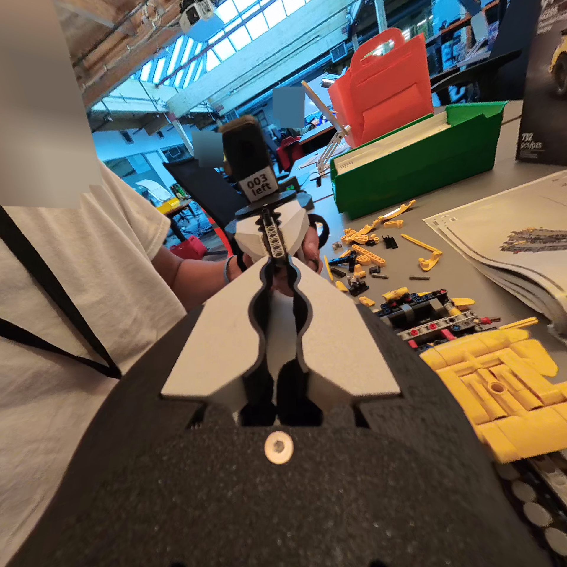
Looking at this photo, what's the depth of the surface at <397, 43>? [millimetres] Estimated at 781 mm.
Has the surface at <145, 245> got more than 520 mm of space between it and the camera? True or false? False.
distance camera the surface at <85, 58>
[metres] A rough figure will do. 3.95 m, roughly.
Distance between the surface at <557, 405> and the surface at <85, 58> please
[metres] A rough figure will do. 6.38 m
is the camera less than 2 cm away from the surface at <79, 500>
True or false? False.
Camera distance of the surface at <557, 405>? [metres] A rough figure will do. It's about 0.11 m away.
